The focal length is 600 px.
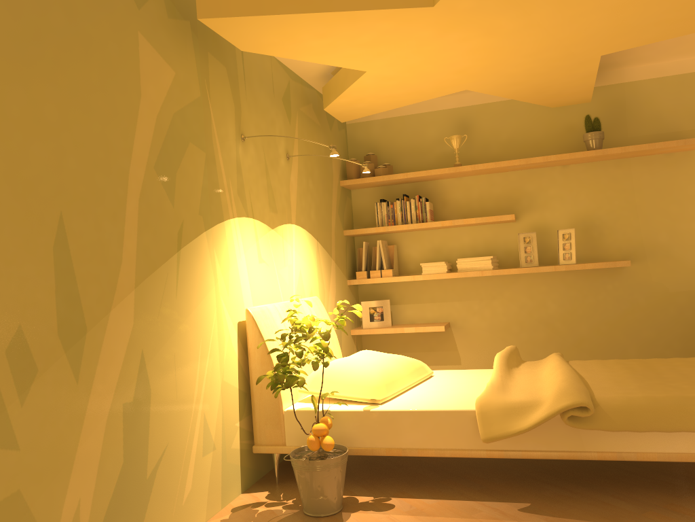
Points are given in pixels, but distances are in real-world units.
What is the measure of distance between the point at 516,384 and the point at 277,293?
4.64 feet

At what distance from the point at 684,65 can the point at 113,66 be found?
4.01 meters

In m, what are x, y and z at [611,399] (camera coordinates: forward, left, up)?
(2.52, -1.10, -0.58)

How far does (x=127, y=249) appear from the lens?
2238mm

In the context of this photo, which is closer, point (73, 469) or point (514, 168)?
point (73, 469)

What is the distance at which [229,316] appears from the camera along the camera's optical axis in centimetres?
294

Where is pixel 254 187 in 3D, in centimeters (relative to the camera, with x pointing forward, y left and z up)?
(332, 51, 40)

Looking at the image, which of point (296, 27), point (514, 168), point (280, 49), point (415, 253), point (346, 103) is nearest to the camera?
point (296, 27)

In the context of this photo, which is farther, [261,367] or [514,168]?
[514,168]

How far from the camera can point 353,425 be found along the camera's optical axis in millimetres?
2844

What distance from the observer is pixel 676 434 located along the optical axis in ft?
8.01

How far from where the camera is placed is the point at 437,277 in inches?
182

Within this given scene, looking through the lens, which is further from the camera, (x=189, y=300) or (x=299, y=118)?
(x=299, y=118)

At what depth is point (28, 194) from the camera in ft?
5.95

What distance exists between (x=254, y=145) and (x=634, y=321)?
308 cm

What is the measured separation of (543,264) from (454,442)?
236 cm

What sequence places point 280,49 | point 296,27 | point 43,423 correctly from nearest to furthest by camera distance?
point 43,423, point 296,27, point 280,49

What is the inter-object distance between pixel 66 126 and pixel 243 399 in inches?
62.6

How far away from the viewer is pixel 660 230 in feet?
14.5

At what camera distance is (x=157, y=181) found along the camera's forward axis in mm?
2456

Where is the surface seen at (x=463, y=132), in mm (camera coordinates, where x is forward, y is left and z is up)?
(4851, -938, 1031)

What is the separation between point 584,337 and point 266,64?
10.0 feet

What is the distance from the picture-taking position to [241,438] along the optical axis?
2970 mm
